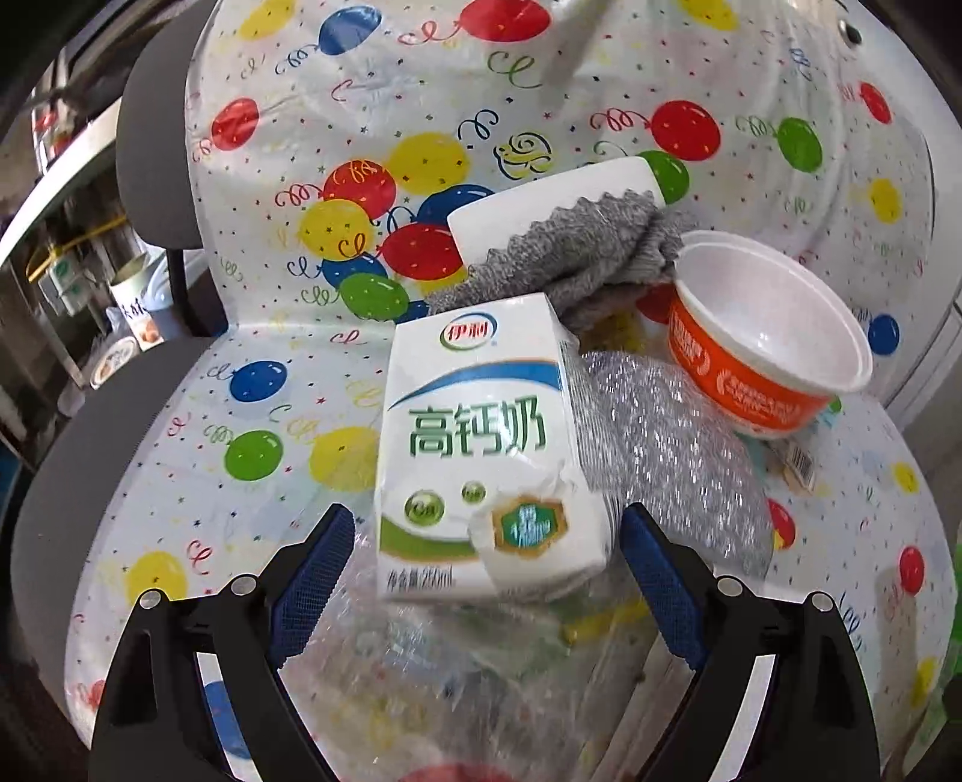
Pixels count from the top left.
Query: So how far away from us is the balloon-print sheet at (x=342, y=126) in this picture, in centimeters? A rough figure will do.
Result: 16
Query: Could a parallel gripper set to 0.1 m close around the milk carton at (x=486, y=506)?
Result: Yes.
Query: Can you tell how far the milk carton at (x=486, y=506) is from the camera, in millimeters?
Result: 102
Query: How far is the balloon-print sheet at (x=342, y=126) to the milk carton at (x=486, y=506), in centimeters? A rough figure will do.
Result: 22
